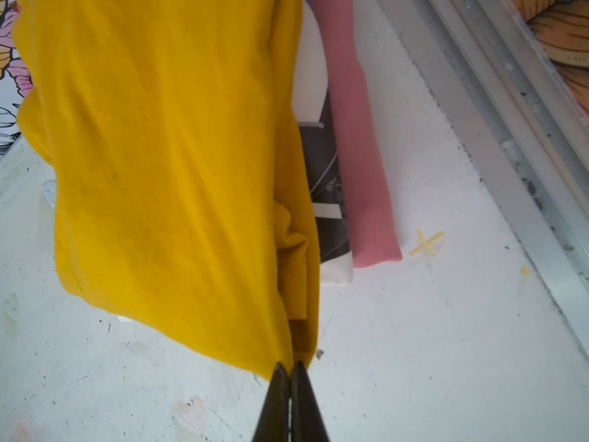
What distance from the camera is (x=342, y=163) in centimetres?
14.5

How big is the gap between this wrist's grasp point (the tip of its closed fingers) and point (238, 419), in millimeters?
161

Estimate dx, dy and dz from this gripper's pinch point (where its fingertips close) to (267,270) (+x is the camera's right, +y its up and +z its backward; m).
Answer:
(-0.008, 0.036, -0.005)

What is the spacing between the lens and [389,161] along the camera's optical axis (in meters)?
0.175

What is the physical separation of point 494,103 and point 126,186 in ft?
0.757

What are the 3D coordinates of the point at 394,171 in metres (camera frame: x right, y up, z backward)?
(0.069, 0.032, -0.174)

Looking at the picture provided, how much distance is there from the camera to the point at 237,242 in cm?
10.1

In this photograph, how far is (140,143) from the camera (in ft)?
0.383

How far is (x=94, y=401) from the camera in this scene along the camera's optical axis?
26.0 cm

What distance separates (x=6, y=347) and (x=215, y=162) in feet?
1.480

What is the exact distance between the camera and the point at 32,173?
30.4 centimetres

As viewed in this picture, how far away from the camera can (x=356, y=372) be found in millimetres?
177

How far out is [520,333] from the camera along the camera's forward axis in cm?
14.9

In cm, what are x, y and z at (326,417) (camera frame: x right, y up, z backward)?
(2.4, -14.0, -18.2)

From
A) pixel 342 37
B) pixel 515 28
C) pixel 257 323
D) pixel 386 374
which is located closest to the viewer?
pixel 257 323

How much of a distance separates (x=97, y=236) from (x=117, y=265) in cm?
1.7

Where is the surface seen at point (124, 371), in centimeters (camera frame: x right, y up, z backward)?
(-17.8, -14.7, -24.8)

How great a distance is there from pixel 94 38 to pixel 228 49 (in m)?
0.070

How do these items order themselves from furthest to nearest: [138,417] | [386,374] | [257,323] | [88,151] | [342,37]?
1. [138,417]
2. [386,374]
3. [342,37]
4. [88,151]
5. [257,323]

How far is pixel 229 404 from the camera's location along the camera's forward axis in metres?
0.208

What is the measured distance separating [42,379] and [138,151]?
362mm

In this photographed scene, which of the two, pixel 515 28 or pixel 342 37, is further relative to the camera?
pixel 515 28

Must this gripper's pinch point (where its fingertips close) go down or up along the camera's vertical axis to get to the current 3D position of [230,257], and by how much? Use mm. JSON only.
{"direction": "up", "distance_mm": 40}

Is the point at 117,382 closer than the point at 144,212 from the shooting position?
No

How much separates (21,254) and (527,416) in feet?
1.713

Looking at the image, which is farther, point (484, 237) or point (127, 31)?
point (484, 237)

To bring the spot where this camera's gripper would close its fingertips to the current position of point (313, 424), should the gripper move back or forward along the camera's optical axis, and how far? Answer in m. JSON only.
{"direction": "back", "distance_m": 0.030}
